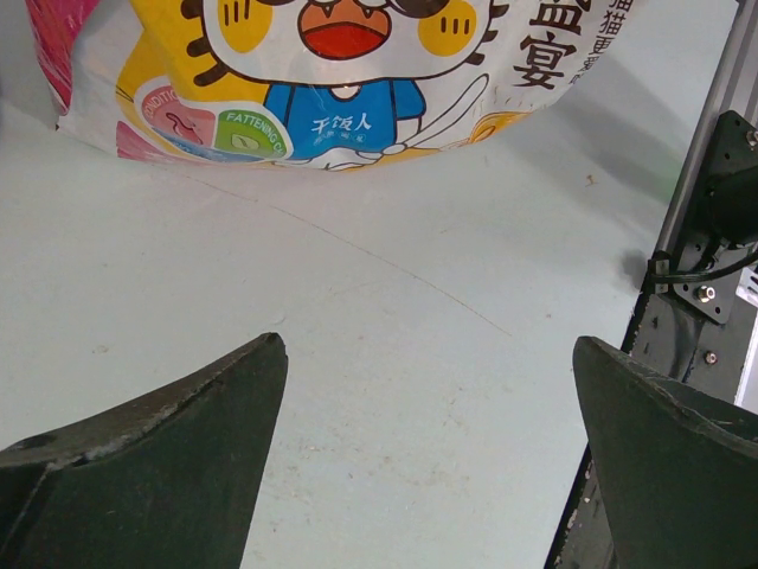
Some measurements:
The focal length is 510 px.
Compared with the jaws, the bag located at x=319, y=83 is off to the left.
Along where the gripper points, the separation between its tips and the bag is 10 centimetres.
